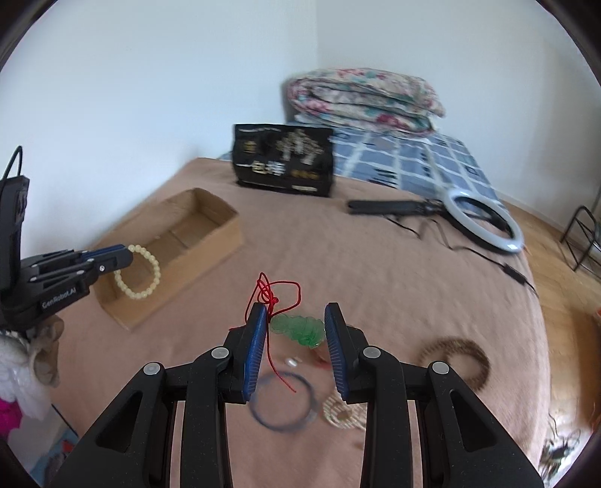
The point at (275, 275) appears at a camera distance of 33.7 centimetres.
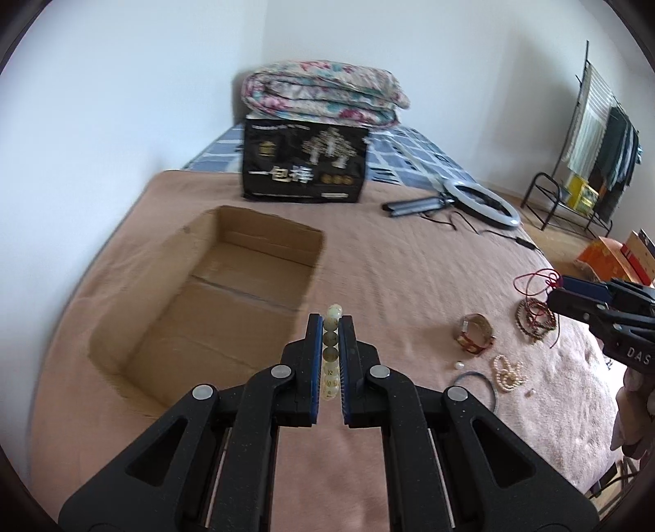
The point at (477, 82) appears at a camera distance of 117.5 centimetres.
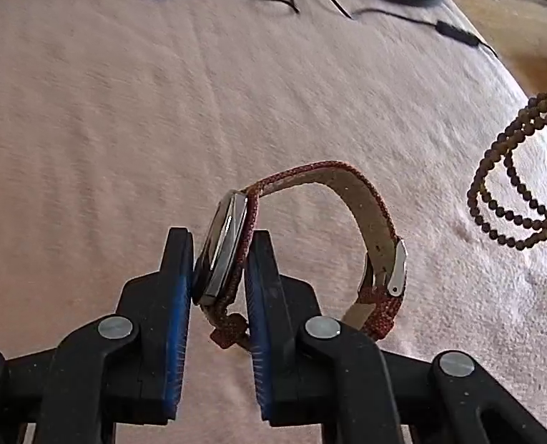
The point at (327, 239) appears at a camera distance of 28.3 centimetres.
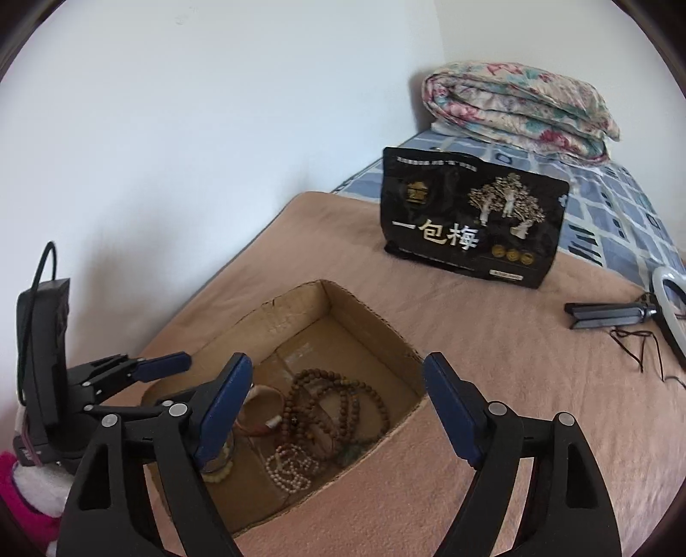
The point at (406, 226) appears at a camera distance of 31.7 centimetres.
